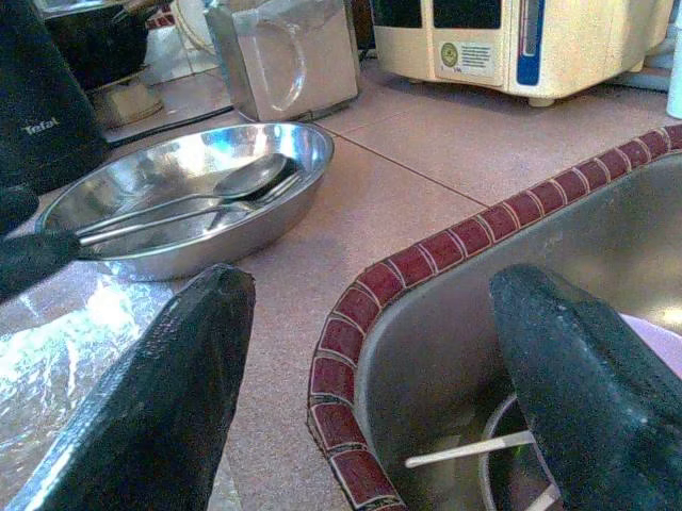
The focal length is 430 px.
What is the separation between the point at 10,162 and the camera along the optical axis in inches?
14.36

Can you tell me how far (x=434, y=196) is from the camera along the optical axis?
0.256 meters

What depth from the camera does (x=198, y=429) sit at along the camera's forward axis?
0.068 m

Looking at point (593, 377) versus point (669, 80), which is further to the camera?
point (669, 80)

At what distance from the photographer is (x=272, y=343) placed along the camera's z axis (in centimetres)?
17.9

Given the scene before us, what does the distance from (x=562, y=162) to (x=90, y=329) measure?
0.930 ft

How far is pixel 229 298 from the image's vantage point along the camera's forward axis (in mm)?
84

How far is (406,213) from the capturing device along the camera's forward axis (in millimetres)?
246

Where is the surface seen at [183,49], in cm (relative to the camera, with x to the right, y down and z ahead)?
(-28.0, -36.4, 77.3)

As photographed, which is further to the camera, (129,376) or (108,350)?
(108,350)

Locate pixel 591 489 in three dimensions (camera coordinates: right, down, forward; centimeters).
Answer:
(4.0, 3.8, 6.6)

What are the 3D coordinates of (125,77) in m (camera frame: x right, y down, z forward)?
(-0.278, -0.226, 0.557)

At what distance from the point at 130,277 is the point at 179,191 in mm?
102

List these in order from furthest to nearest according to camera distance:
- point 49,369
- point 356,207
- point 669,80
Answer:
point 669,80
point 356,207
point 49,369

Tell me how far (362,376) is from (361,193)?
13.7 centimetres

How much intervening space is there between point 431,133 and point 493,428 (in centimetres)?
21.9

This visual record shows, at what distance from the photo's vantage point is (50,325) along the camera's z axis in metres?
0.219

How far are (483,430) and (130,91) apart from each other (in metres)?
0.579

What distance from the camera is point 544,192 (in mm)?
241

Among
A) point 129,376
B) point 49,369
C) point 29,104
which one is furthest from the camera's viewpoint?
point 29,104

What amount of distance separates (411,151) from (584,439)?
27.0 centimetres

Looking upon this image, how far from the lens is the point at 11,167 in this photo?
367 mm

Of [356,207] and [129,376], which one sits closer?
[129,376]
